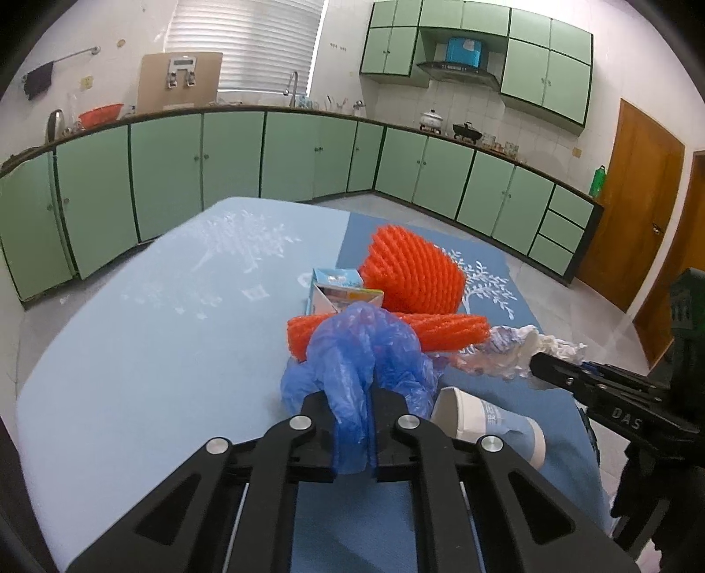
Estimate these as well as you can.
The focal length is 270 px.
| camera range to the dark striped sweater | Dark striped sweater not visible. |
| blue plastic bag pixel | <361, 348> |
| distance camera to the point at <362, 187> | 248.0 centimeters. |
